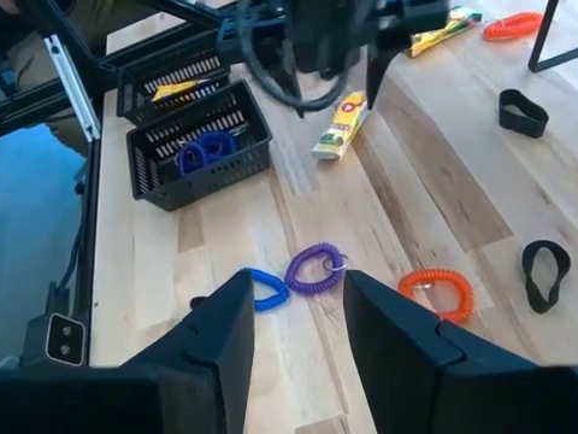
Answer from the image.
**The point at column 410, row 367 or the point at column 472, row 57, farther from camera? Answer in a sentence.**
The point at column 472, row 57 is further away.

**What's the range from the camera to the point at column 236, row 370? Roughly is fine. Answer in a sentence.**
I'd estimate 3 inches.

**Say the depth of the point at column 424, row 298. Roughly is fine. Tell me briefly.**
Looks like 13 inches.

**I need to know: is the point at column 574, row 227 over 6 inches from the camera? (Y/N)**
Y

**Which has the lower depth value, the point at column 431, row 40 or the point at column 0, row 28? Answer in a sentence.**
It looks like the point at column 431, row 40 is nearer.

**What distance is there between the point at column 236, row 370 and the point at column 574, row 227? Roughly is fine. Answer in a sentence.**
The distance is about 14 inches.

